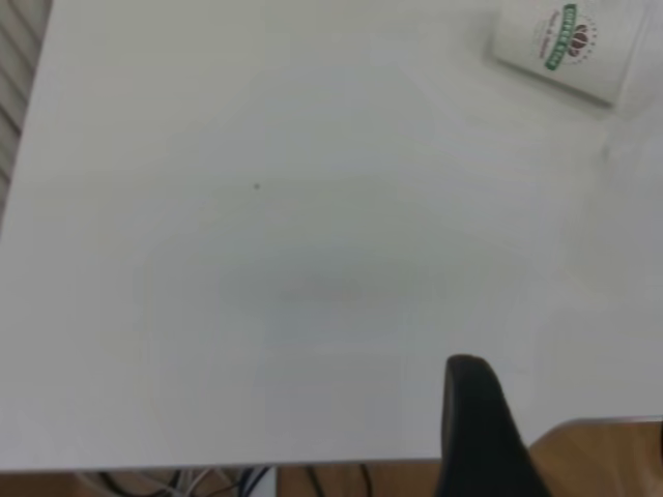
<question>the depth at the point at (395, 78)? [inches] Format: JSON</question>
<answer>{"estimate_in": 23.8}</answer>
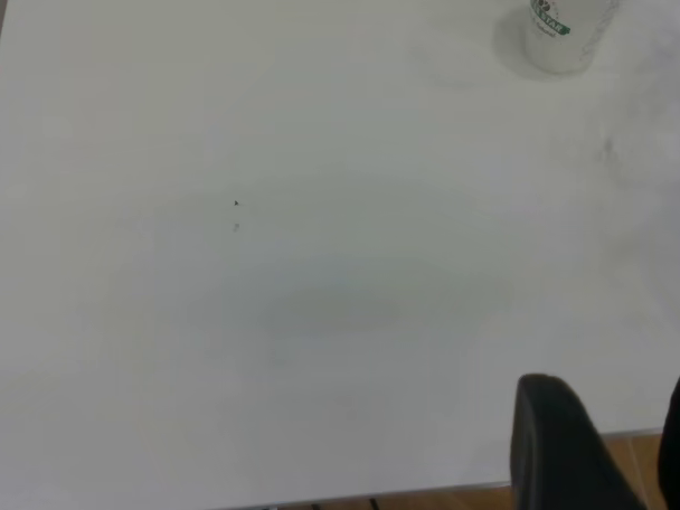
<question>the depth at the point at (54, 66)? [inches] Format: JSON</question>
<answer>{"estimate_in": 24.8}</answer>
